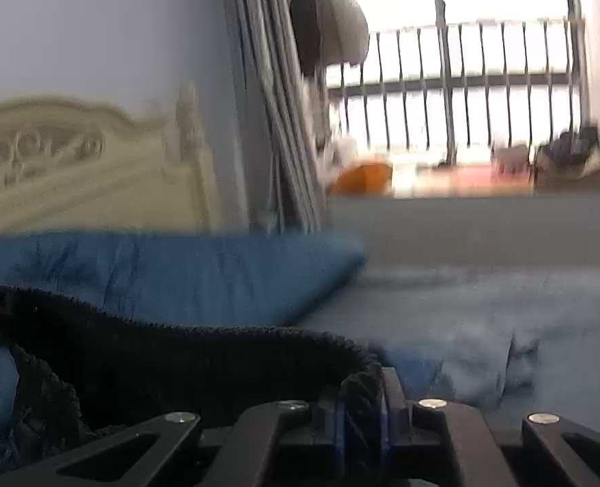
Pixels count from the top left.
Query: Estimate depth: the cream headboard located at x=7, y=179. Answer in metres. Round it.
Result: about 1.5 m
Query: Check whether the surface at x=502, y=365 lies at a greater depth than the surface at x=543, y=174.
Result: no
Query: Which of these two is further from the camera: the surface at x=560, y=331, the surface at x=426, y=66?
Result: the surface at x=426, y=66
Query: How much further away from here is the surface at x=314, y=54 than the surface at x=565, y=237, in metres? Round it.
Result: about 0.6 m
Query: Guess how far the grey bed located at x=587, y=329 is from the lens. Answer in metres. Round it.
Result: about 1.3 m
